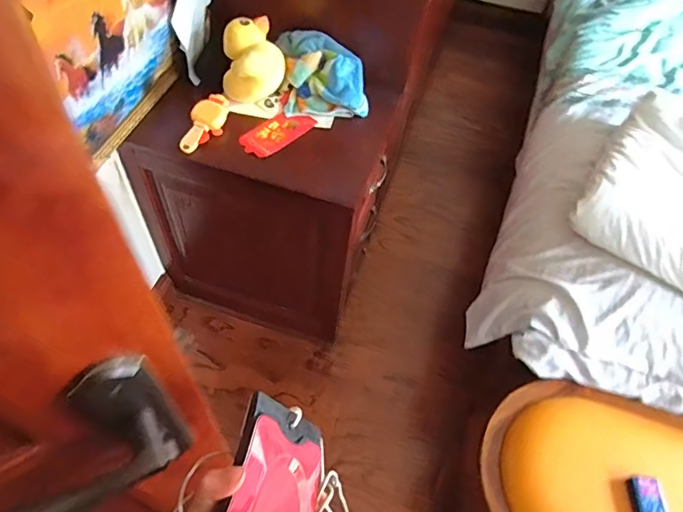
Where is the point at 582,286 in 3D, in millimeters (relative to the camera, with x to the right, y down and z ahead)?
(516, 65, 1065)

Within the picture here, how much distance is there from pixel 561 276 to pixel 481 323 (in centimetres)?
20.8

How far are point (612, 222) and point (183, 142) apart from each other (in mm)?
948

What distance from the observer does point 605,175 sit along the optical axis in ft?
3.691

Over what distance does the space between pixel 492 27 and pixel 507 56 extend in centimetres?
17.6

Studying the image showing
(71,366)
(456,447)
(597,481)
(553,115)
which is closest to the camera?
(71,366)

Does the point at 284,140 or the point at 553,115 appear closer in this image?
the point at 284,140

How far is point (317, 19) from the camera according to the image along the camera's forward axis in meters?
1.170

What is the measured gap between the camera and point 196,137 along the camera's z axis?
3.562 feet

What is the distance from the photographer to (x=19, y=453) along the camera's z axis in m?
0.367

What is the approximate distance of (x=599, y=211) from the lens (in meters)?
1.070

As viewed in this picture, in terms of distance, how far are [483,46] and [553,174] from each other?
159.9 cm

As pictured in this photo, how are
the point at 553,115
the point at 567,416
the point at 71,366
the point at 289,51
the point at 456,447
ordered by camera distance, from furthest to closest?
the point at 553,115
the point at 456,447
the point at 289,51
the point at 567,416
the point at 71,366

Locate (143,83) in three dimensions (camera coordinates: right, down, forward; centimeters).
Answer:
(-45.2, -39.4, 109.3)

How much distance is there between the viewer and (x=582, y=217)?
1079 millimetres

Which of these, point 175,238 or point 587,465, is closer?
point 587,465

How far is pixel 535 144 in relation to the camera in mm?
1431

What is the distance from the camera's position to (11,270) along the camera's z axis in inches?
8.48

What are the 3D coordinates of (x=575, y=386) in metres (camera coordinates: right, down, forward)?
(0.514, 0.287, 1.090)

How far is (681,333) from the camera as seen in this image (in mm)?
1016

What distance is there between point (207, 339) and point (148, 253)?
387 millimetres

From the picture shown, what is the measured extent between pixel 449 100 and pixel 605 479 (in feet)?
7.446

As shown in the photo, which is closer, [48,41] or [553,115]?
[48,41]
